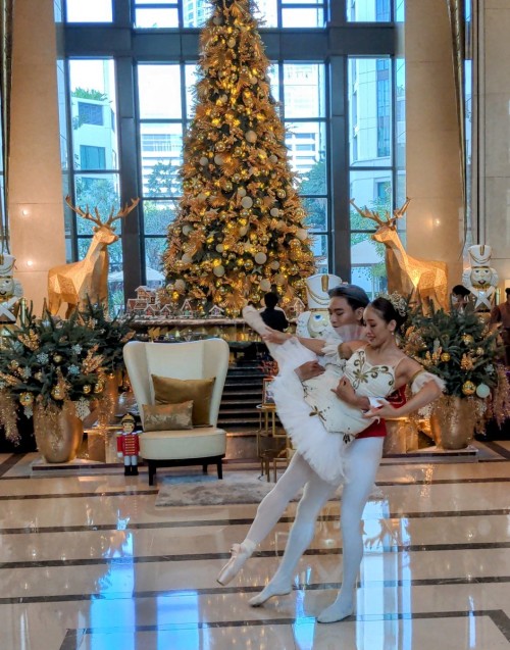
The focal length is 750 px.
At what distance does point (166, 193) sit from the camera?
608 inches

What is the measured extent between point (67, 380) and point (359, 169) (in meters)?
10.4

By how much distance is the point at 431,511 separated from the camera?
5043mm

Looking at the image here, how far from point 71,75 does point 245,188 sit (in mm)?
6060

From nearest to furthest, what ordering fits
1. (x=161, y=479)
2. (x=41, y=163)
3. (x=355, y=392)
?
1. (x=355, y=392)
2. (x=161, y=479)
3. (x=41, y=163)

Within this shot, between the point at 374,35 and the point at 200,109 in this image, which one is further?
the point at 374,35

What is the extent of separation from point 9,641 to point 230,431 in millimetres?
4340

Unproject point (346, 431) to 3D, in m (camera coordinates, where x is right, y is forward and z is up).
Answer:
(0.38, 3.16, -0.45)

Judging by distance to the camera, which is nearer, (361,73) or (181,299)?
(181,299)

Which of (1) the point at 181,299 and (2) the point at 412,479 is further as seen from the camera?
(1) the point at 181,299

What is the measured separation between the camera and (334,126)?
1516cm

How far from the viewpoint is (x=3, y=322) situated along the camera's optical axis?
916cm

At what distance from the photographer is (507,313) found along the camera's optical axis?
8.92 meters

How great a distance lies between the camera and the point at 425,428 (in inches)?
286

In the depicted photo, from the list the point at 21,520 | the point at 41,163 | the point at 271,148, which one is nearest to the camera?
the point at 21,520

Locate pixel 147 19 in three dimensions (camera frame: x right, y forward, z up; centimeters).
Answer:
(-217, 1518, 615)

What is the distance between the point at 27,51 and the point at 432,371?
988 centimetres

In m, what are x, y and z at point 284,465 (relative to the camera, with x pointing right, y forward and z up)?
(0.25, 6.48, -1.21)

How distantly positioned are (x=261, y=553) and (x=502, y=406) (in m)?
3.38

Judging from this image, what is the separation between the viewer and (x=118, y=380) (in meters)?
9.27

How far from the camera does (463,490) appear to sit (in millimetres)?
5574

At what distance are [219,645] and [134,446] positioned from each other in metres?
3.20

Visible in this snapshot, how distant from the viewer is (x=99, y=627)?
3.38m
